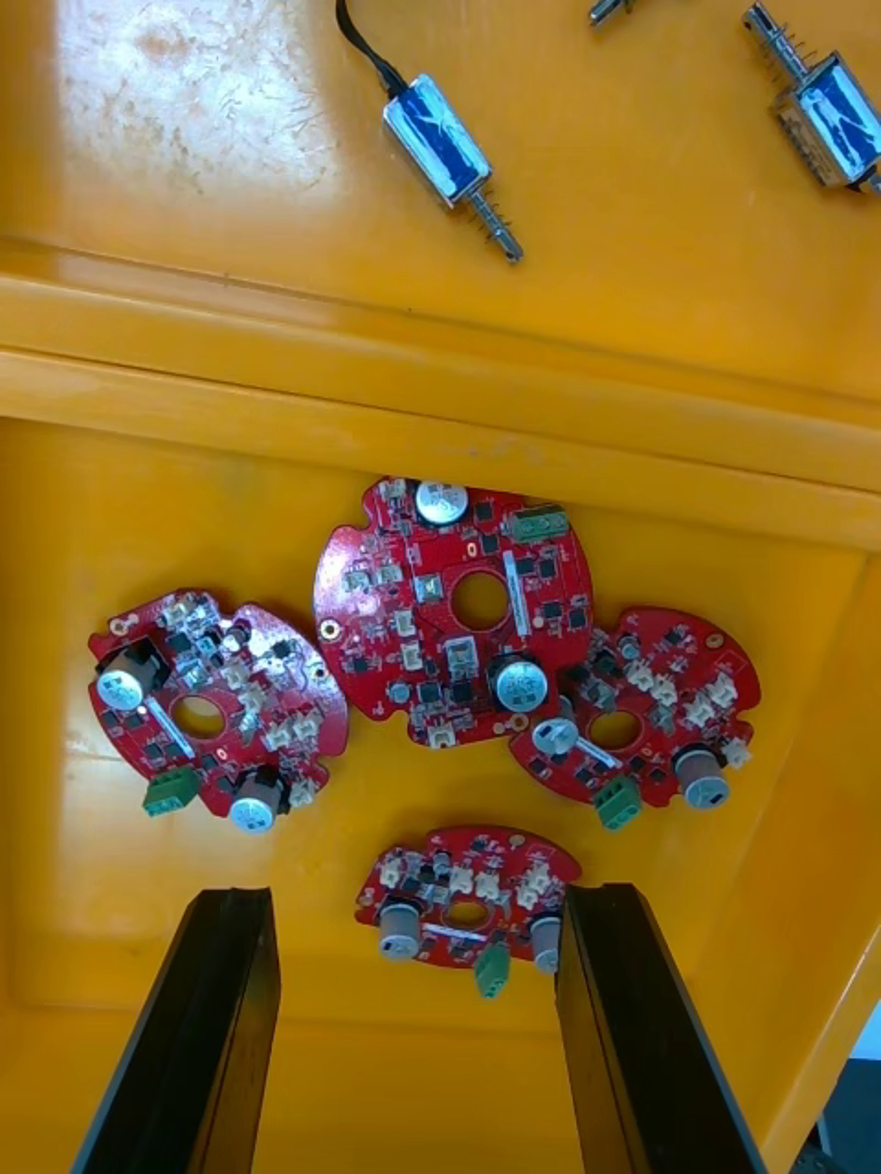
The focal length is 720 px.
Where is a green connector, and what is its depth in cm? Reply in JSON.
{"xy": [615, 804], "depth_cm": 27.2}
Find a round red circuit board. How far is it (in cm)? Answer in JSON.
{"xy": [674, 679], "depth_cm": 25.6}
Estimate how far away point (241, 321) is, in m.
0.156
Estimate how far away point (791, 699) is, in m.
0.277
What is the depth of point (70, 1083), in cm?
29.2
